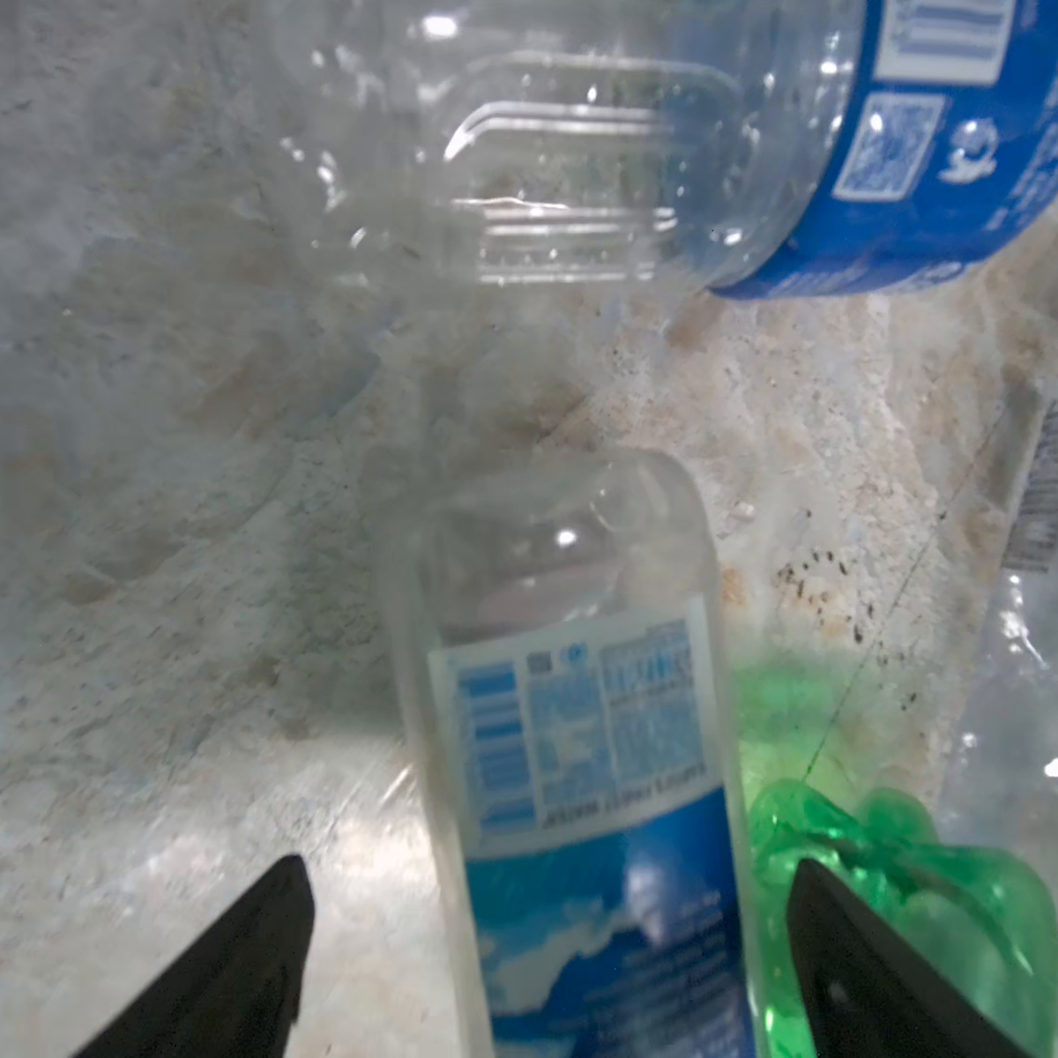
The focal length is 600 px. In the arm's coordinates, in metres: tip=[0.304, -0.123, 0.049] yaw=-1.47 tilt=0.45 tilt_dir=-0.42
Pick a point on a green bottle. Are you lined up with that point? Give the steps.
Green bottle: pixel (963, 901)
Going straight down, the gripper lands at: (544, 887)
Gap right in the image ≈ 0.079 m
Gap up in the image ≈ -0.013 m
Image right, in the arm's axes = (cos(yaw), sin(yaw)) = (cos(-1.47), sin(-1.47)) = (0.101, -0.995)
Image up, in the arm's axes = (-sin(yaw), cos(yaw)) = (0.995, 0.101)
Move = gap right × image right + gap up × image up = 0.079 × (0.101, -0.995) + (-0.013) × (0.995, 0.101) = (-0.005, -0.080) m
Goal = tip + move = (0.304, -0.123) + (-0.005, -0.080) = (0.299, -0.203) m
Distance to move = √((-0.005)² + (-0.080)²) = 0.080 m
Lined up (within 0.02 m)? 0.080 ≥ 0.02, so no
